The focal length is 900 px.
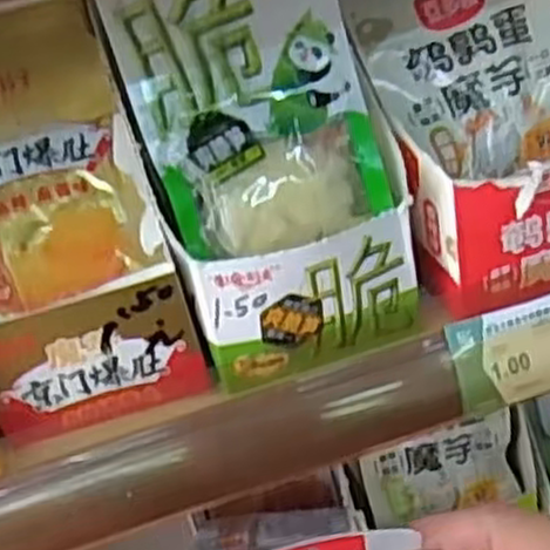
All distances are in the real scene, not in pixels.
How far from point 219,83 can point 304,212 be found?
0.058 m

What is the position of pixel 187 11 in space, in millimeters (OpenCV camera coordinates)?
(-32, -97, 349)

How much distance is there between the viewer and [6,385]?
13.65 inches

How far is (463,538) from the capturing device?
311 millimetres

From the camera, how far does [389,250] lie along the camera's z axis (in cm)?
35.4

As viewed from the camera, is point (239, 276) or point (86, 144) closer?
point (239, 276)

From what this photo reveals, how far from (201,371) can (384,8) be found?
17.4 centimetres

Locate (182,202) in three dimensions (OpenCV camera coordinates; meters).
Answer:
(-0.035, -0.027, 0.355)

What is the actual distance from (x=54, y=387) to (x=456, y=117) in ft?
0.655

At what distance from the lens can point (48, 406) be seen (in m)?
0.355

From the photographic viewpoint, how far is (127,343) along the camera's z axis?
1.144 feet

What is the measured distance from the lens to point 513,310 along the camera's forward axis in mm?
373

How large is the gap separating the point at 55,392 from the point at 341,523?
0.183 m

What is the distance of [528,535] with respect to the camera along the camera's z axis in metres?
0.304

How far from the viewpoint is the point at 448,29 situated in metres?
0.389

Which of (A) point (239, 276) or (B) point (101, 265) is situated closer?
(A) point (239, 276)

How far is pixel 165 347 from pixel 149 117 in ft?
0.286

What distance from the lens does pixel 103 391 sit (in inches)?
14.01

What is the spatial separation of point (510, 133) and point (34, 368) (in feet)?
0.710

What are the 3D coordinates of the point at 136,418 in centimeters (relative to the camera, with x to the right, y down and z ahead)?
(-5.6, 5.8, 36.7)
